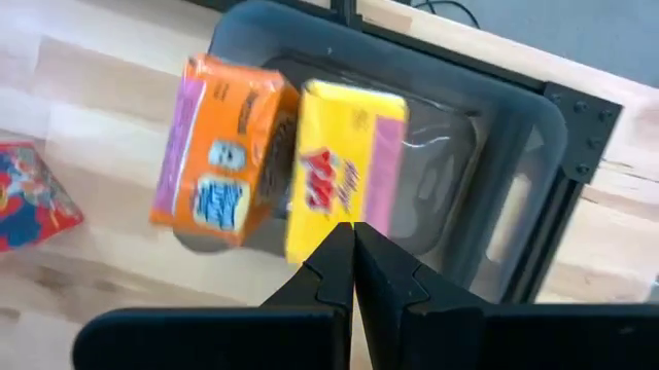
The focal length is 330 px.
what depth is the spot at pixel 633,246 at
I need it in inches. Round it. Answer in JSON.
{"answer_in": 11}

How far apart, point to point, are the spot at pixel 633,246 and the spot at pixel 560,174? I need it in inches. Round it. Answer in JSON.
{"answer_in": 4}

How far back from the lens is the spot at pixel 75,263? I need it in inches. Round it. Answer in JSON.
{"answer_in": 11}

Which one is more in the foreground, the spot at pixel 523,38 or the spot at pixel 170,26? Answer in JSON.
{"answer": "spot at pixel 170,26"}

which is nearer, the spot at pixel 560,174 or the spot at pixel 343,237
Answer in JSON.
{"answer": "spot at pixel 343,237"}

